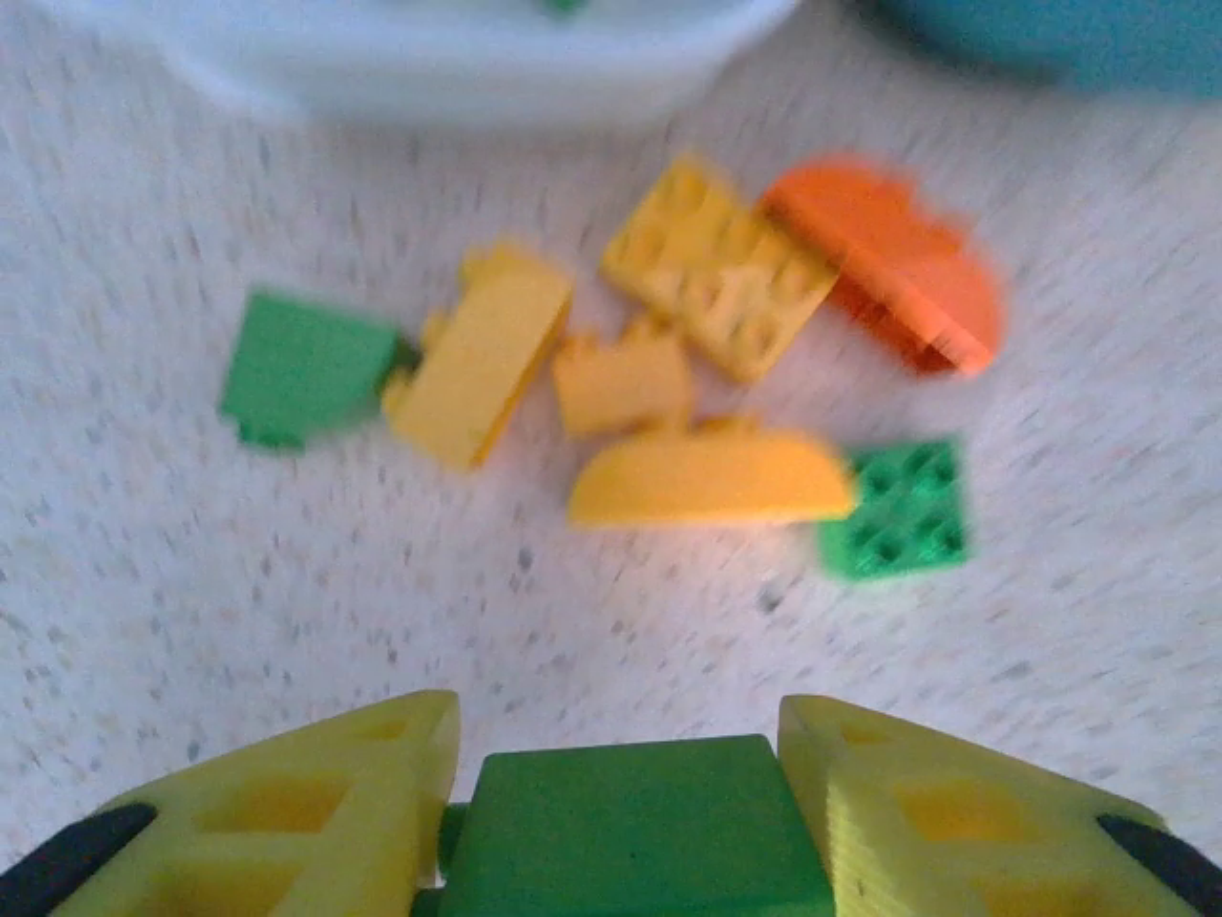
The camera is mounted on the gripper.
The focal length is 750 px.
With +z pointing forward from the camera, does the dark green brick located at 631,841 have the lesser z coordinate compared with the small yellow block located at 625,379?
Yes
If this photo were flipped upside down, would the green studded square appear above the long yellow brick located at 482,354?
Yes
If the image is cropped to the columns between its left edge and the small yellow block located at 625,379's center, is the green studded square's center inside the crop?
No
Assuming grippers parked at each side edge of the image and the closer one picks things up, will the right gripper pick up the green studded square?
Yes
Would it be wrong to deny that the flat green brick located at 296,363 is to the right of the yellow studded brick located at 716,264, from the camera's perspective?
No
